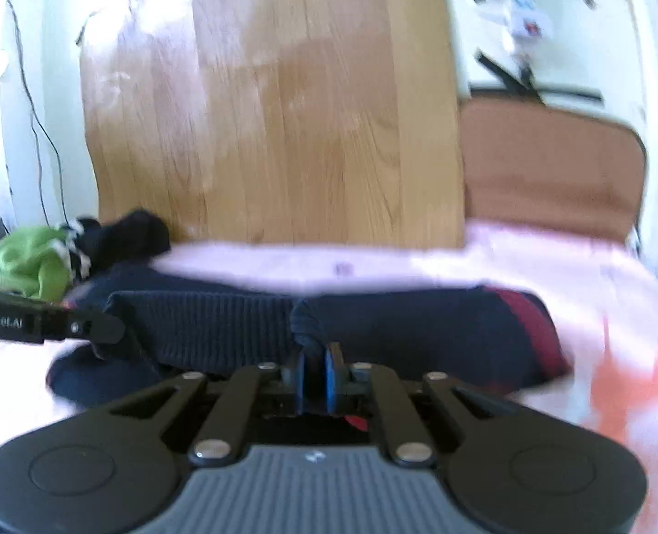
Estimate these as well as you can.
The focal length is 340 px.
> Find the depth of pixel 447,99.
Around 394 mm.
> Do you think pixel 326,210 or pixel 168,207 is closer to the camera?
Pixel 326,210.
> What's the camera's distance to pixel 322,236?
Around 556 mm.
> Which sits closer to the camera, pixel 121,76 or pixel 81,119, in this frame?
Pixel 121,76.
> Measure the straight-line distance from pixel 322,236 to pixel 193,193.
Around 265 mm.
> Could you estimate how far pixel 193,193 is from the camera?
Around 601 mm.
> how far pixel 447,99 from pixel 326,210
Around 252 mm.
